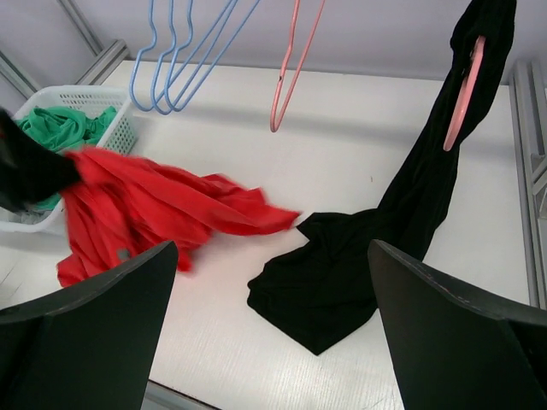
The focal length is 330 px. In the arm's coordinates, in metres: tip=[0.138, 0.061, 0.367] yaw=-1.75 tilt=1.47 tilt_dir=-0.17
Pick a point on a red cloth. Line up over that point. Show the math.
Red cloth: pixel (132, 204)
Where the gripper would land: (316, 369)
Gap right in the picture ≈ -0.211 m
Gap up in the picture ≈ 0.173 m
Picture right, in the arm's axes = (cos(yaw), sin(yaw)) = (cos(-1.75), sin(-1.75)) = (-0.178, -0.984)
Picture up, in the arm's axes = (-sin(yaw), cos(yaw)) = (0.984, -0.178)
Move = gap right × picture right + gap up × picture up = -0.211 × (-0.178, -0.984) + 0.173 × (0.984, -0.178) = (0.208, 0.177) m
Goal = tip + move = (0.138, 0.061) + (0.208, 0.177) = (0.346, 0.238) m
Length of the move = √(0.208² + 0.177²) = 0.273 m
Lined up already (within 0.02 m)? 0.273 ≥ 0.02, so no
